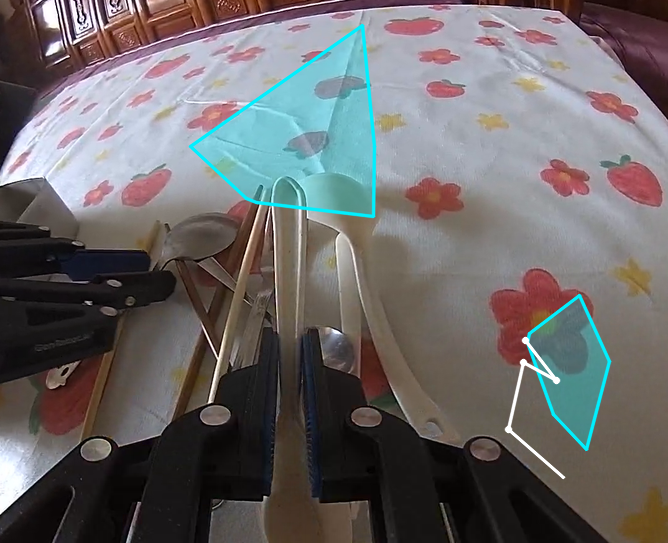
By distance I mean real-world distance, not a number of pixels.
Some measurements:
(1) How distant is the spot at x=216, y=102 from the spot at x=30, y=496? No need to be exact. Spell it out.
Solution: sixteen inches
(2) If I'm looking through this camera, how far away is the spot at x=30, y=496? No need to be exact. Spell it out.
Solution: two inches
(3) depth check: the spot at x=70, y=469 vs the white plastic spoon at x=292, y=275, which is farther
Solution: the white plastic spoon at x=292, y=275
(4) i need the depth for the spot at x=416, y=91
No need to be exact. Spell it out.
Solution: twelve inches
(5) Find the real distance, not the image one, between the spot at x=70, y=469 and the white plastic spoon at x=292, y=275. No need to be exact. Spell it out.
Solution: four inches
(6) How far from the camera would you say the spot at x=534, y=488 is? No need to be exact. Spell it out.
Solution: two inches
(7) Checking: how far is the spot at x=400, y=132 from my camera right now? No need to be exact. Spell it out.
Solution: eleven inches
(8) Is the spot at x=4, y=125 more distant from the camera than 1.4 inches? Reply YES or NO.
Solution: YES
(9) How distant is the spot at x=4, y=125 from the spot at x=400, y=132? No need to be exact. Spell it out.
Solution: ten inches
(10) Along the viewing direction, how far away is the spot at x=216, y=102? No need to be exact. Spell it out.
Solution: fourteen inches
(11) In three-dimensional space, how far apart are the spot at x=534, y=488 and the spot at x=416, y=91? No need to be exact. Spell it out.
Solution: thirteen inches
